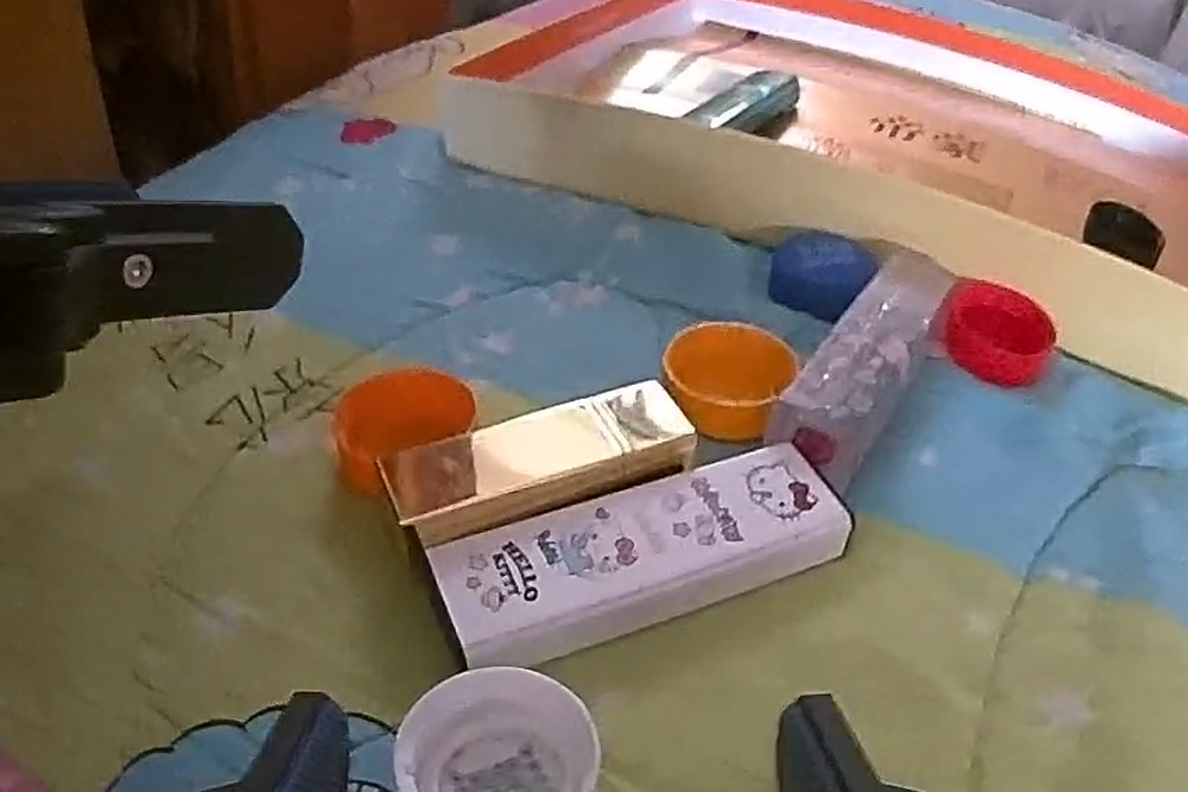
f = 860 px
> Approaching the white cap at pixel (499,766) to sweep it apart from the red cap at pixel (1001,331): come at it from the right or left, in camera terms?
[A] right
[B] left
A
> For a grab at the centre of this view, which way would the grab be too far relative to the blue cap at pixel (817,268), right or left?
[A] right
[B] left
B
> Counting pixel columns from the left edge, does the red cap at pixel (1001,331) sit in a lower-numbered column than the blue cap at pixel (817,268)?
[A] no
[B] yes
A
